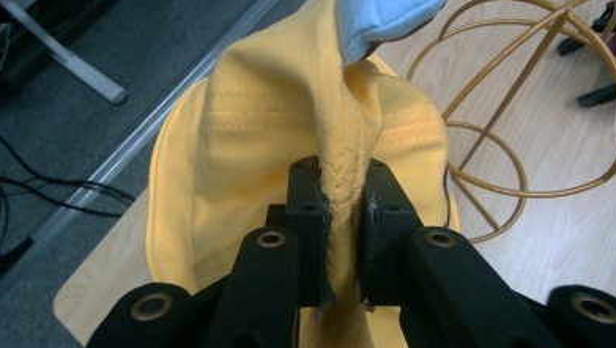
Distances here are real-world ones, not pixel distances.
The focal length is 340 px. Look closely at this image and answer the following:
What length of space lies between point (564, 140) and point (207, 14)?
1.464m

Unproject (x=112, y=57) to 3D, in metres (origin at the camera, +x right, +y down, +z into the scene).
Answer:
(-0.848, -0.506, 1.467)

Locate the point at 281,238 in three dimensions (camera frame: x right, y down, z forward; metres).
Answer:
(-0.006, 0.014, 0.074)

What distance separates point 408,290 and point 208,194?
106 mm

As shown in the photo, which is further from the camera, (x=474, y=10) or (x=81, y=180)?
(x=81, y=180)

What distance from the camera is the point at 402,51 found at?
50.7 centimetres

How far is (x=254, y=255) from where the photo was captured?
0.221ft

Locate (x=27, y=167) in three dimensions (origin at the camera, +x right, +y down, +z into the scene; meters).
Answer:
(-1.078, -0.024, 1.291)

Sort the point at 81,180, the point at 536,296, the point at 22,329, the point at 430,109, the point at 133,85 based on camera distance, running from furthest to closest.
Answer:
the point at 133,85 → the point at 81,180 → the point at 22,329 → the point at 536,296 → the point at 430,109

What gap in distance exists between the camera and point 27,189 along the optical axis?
1.250m

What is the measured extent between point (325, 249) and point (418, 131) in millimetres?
76

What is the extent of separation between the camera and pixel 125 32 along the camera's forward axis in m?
1.520

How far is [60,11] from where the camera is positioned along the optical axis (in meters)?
1.626

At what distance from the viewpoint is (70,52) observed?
1.439m

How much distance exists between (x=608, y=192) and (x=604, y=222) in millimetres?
38

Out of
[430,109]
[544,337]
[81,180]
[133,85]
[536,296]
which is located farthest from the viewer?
[133,85]

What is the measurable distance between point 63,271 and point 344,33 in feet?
4.438

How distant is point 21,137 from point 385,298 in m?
1.741

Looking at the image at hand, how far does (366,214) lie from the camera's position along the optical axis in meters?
0.084

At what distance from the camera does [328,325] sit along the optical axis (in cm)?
9.3

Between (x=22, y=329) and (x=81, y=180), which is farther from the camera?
(x=81, y=180)

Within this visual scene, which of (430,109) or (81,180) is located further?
(81,180)

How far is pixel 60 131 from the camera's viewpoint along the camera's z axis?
4.395 ft
